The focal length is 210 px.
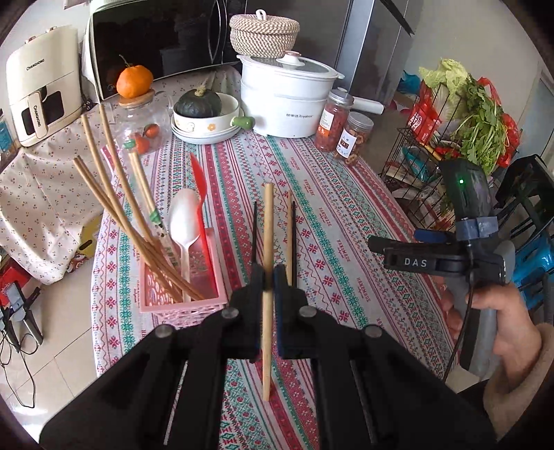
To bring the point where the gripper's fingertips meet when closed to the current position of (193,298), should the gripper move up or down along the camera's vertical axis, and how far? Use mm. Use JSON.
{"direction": "down", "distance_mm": 52}

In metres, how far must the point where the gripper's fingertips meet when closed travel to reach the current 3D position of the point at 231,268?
0.163

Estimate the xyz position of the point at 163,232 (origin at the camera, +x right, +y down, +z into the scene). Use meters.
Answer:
(-0.094, 0.013, 0.176)

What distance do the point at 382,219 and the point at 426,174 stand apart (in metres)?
0.240

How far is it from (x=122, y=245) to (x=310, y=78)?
44.8cm

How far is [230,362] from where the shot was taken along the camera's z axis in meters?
0.204

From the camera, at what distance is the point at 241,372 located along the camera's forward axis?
197mm

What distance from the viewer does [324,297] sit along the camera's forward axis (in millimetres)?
269

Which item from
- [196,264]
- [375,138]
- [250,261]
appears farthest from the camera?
[375,138]

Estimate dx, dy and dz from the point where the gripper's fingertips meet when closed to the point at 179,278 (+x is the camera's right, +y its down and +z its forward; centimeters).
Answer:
(-8.9, 2.7, 6.7)

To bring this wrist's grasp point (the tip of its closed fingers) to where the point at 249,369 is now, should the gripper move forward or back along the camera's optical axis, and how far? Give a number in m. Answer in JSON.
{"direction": "forward", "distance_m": 0.071}

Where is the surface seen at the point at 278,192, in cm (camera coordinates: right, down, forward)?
(2.0, -4.5, 37.9)

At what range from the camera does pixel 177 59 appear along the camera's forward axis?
1.373 feet

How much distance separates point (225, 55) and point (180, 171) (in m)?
0.424

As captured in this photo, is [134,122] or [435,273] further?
[134,122]

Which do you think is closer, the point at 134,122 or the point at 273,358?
the point at 273,358

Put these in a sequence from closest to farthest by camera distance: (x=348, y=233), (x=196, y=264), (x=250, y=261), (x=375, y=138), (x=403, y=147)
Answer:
(x=196, y=264)
(x=250, y=261)
(x=348, y=233)
(x=403, y=147)
(x=375, y=138)

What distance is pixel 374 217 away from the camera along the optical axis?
1.220 ft

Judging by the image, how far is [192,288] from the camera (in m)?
0.206

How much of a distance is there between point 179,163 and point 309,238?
28.9 cm

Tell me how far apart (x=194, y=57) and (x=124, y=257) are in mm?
546

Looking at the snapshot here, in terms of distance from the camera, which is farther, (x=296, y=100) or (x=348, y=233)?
(x=296, y=100)

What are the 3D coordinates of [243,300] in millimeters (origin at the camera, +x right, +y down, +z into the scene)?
(-10, 35, 86)

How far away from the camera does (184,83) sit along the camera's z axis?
1.692 feet

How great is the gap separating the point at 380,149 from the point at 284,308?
1.409 m

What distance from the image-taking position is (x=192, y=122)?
37.5cm

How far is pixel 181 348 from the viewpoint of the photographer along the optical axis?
0.206 feet
